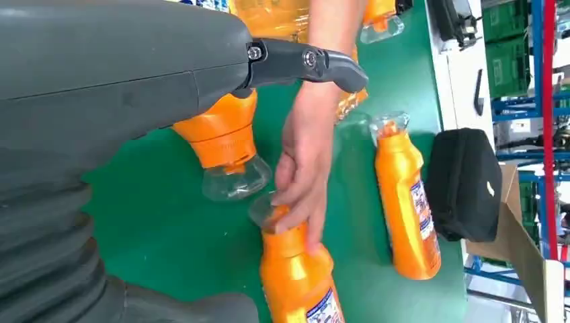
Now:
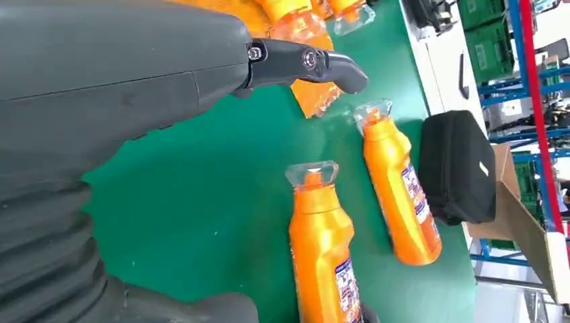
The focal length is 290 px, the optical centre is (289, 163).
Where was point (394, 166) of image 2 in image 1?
[404, 181]
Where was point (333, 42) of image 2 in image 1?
[357, 50]
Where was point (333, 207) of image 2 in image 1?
moved
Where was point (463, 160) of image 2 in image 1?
[471, 179]
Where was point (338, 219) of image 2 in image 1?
moved
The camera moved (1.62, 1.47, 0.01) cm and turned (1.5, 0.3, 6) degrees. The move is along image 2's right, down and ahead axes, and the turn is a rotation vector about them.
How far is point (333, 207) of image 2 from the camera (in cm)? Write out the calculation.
Same point in image 1: it moved, so can't triangulate
Estimated depth ≈ 29.5 cm
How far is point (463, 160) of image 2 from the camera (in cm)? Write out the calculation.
Same point in image 1: (471, 179)
Lens distortion: small
With the camera's turn undone = (471, 179) rotated by (-1.5, -0.3, -6) degrees = (470, 168)
Disparity in y = 168 - 160 = 8 px, too small to triangulate
Estimated depth ≈ 57.3 cm
